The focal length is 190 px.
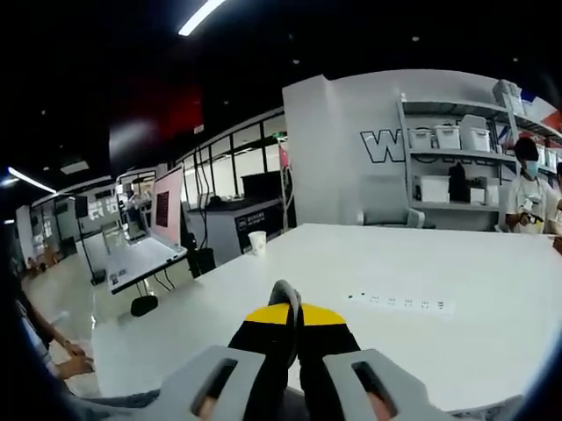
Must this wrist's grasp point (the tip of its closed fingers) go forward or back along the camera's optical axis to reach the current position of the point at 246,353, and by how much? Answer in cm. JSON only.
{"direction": "back", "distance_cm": 7.3}

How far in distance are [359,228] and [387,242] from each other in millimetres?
188

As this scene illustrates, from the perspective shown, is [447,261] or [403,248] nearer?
[447,261]

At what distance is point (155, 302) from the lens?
0.383m

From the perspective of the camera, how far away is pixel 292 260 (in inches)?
22.08

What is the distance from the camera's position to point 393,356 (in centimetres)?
18.0

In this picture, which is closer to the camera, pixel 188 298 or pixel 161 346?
pixel 161 346

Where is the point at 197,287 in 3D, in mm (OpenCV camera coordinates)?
(-272, 201, 466)

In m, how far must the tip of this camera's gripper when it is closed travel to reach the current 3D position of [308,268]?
0.381

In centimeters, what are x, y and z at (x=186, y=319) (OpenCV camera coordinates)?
(-23.5, 22.9, 32.5)

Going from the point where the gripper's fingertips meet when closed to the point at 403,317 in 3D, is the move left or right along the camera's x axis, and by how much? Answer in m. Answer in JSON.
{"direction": "right", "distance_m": 0.189}

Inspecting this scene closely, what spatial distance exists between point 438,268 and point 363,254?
22.9 cm

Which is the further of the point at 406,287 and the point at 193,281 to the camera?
the point at 193,281

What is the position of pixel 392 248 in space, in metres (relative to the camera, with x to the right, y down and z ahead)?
(0.314, 0.093, 0.503)

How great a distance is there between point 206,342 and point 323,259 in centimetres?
38.8

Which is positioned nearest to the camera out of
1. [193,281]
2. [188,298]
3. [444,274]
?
[444,274]

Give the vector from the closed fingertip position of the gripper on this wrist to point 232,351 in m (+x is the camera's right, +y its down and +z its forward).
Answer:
(-0.033, -0.005, -0.073)

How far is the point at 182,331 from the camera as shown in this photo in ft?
0.941

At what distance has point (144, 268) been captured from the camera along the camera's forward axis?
14.08 inches

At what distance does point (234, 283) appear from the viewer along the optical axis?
0.471m

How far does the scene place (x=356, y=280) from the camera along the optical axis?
0.399 metres

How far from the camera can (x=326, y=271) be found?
46.4 centimetres

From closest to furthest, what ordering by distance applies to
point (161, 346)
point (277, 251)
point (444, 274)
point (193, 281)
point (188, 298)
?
point (161, 346), point (444, 274), point (188, 298), point (193, 281), point (277, 251)

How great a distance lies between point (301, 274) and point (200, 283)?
0.303 metres

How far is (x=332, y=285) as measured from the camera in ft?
1.315

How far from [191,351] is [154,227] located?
482 millimetres

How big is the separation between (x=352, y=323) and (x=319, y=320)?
248mm
